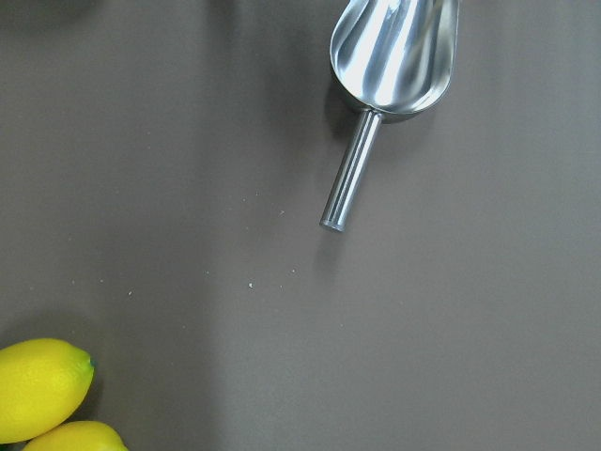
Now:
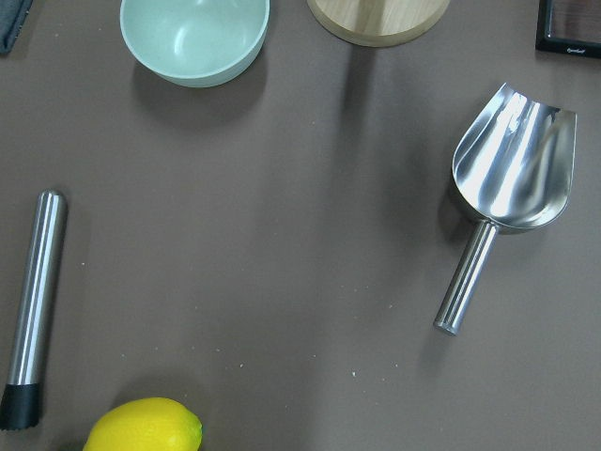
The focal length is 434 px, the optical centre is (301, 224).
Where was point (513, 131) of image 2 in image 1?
[394, 10]
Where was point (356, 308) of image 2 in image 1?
[246, 218]
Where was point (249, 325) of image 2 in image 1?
[132, 250]
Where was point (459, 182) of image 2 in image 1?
[340, 70]
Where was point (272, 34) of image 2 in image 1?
out of view
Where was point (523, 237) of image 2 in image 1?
[410, 124]
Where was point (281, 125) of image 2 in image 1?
[139, 19]
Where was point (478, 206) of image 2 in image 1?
[361, 95]
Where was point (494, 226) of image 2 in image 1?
[377, 115]
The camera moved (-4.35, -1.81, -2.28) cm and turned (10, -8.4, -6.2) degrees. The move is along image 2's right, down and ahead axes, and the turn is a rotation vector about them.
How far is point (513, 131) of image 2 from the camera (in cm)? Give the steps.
Match in image 1: (394, 10)
Lens distortion: small
With the camera's turn undone = (394, 10) rotated by (-10, 8.4, 6.2) degrees = (473, 104)
Parallax in x = 473 - 513 = -40 px
Pixels from centre = 473 - 301 = 172 px
Depth = (focal length * move right - pixels from centre * move ahead) / parallax = (434 * (-4.35) - 172 * (-2.28)) / (-40) = (-1887.9 - (-392.16)) / (-40) = -1495.74 / (-40) = 37.4 cm
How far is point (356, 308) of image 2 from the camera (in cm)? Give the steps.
Match in image 1: (246, 218)
Lens distortion: small
With the camera's turn undone = (246, 218) rotated by (-10, 8.4, 6.2) degrees = (307, 292)
Parallax in x = 307 - 356 = -49 px
Pixels from centre = 307 - 301 = 6 px
Depth = (focal length * move right - pixels from centre * move ahead) / parallax = (434 * (-4.35) - 6 * (-2.28)) / (-49) = (-1887.9 - (-13.68)) / (-49) = -1874.22 / (-49) = 38.2 cm
